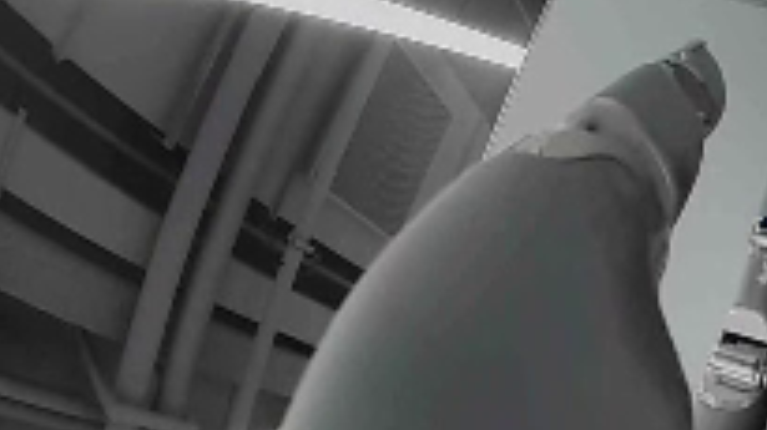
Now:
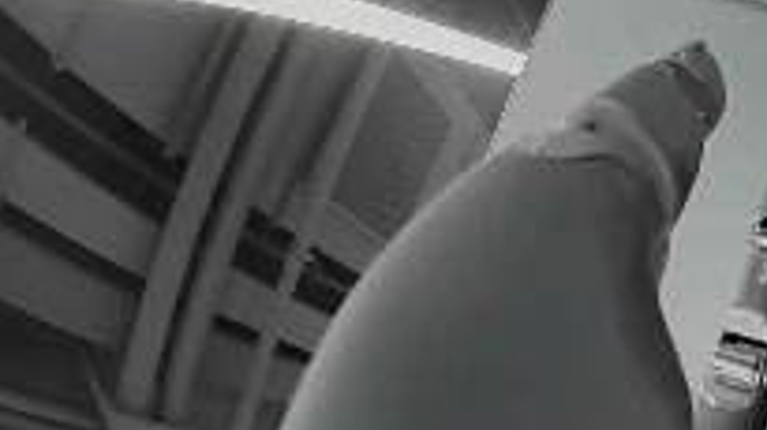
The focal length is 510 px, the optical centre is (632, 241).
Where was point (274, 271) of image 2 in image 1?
[274, 262]
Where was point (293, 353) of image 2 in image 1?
[292, 344]
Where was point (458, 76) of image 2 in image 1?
[458, 69]
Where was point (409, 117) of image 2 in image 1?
[410, 109]
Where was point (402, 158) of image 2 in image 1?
[402, 151]
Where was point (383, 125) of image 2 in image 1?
[383, 117]
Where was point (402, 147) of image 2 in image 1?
[402, 140]
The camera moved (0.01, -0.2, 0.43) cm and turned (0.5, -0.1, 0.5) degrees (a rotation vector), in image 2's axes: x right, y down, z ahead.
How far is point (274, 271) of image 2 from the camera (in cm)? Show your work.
Same point in image 1: (274, 262)
Lens distortion: too large to triangulate
Estimated depth ≈ 213.3 cm
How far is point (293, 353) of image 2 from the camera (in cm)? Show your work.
Same point in image 1: (292, 344)
Lens distortion: too large to triangulate
Estimated depth ≈ 241.2 cm
